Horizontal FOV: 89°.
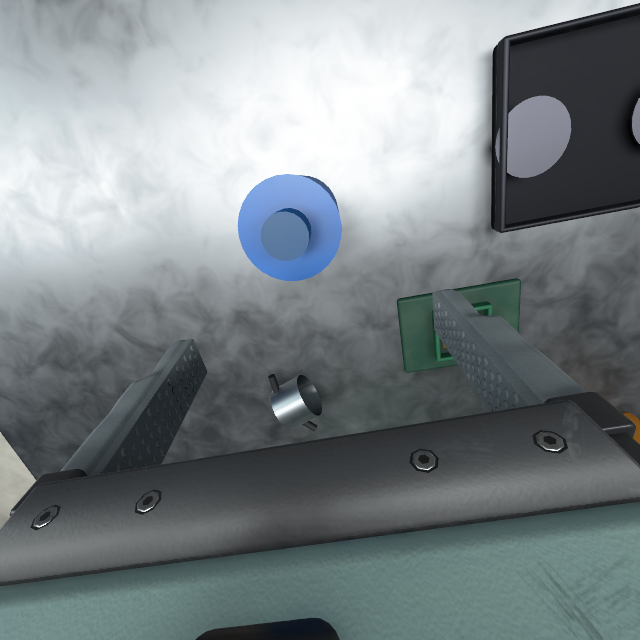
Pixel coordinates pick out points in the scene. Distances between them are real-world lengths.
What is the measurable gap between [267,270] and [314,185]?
93 mm

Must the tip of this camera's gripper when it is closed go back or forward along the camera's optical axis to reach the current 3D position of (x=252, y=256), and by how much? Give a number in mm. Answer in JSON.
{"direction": "forward", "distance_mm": 171}

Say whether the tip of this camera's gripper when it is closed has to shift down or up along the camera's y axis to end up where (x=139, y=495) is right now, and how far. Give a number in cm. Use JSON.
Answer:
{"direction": "down", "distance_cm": 2.7}

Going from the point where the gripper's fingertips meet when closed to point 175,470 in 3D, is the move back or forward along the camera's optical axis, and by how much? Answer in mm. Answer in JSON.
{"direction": "back", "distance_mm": 87}

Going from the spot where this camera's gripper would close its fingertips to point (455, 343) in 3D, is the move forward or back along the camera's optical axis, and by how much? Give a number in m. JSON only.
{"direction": "back", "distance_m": 0.029}

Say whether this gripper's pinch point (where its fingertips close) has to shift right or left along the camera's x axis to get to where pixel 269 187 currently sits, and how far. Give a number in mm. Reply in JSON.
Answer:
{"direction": "left", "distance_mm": 43}

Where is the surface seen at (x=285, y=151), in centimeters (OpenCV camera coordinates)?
(-4.7, -23.1, 44.6)

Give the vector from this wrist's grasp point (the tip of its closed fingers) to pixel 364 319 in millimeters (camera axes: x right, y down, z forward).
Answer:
(77, -7, 390)

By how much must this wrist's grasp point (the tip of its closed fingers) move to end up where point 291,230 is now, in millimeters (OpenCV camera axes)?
(-21, -83, 126)

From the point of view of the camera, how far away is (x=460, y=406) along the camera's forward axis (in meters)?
0.61

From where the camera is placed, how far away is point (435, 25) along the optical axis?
1.273 ft

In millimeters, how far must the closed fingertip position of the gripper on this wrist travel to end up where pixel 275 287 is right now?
383

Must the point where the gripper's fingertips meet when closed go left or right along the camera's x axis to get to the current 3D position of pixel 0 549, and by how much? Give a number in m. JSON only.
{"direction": "left", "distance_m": 0.053}

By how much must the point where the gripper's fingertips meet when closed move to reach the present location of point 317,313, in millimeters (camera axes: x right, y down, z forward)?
(-1, -17, 388)

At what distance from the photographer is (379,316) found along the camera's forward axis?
1.770 feet

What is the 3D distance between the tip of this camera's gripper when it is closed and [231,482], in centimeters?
9.6

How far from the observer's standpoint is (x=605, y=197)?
0.44 m

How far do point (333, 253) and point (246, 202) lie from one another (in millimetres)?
94

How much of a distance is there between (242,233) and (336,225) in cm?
9.1

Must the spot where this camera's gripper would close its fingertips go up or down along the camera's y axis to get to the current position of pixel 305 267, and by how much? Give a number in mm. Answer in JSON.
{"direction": "up", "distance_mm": 59}
